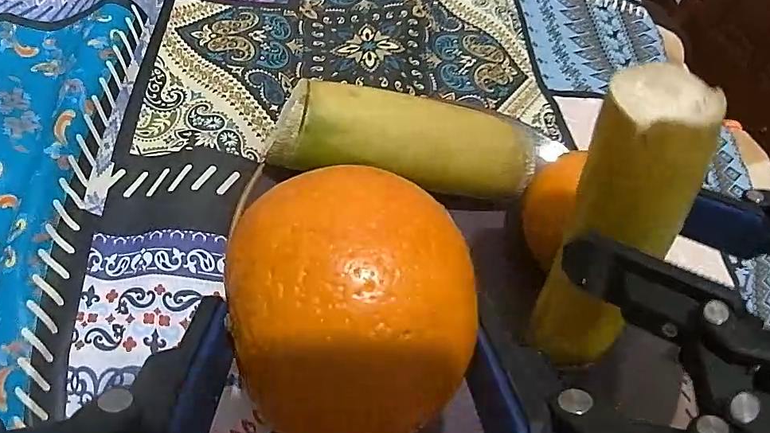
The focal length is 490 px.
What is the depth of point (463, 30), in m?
0.294
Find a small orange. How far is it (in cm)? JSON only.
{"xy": [353, 312], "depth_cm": 8.3}
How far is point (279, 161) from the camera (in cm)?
17.7
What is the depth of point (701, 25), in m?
1.604
